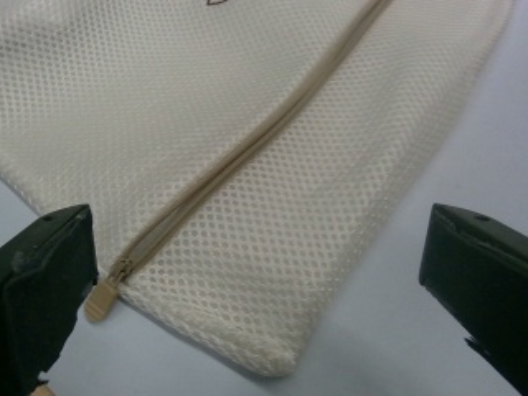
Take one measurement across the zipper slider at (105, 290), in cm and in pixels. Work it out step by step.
Real span ~ 2.8 cm
Endpoints: (90, 321), (122, 259)
Span in the image = sqrt((122 - 90)**2 + (321 - 259)**2) = 70 px
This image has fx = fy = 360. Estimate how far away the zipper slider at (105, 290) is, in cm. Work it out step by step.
Distance from the camera = focal length * real span / span in the image = 360 * 2.8 / 70 = 14.4 cm
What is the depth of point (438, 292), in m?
0.087
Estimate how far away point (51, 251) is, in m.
0.073
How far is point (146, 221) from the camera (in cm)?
15.8
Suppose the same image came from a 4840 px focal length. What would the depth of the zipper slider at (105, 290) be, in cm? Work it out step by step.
Distance from the camera = focal length * real span / span in the image = 4840 * 2.8 / 70 = 193.6 cm
